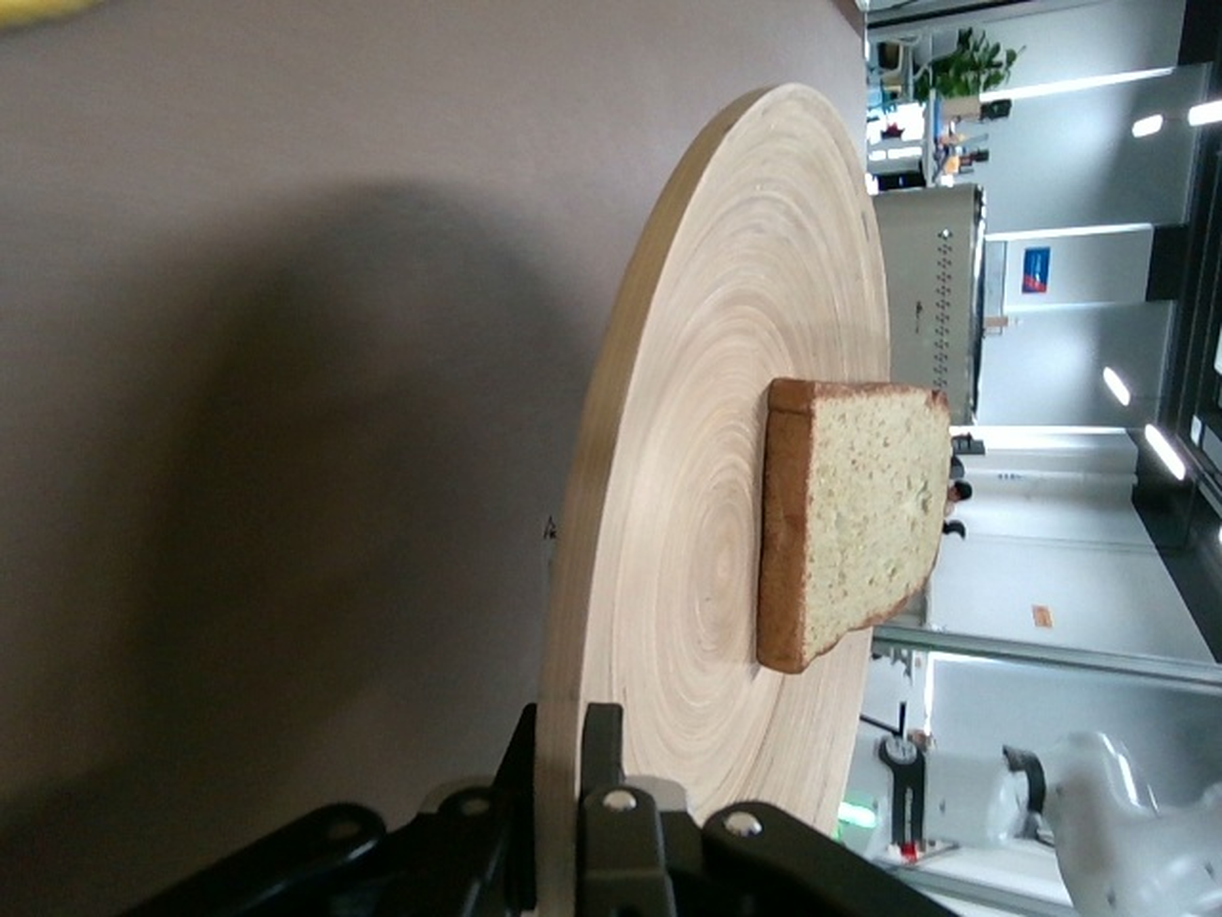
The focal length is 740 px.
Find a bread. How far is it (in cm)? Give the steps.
Position in the image: (854, 453)
Edge pixels: (848, 630), (861, 384)
Span in the image = sqrt((861 - 848)^2 + (630 - 384)^2) = 246 px
True span ≈ 10.3 cm
Distance = focal length * true span / span in the image = 740 * 10.3 / 246 = 31.0 cm
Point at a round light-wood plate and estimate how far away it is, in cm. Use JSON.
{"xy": [753, 281], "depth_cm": 23.2}
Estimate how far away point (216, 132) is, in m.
0.16
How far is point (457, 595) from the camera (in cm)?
25.0
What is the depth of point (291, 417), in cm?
18.3
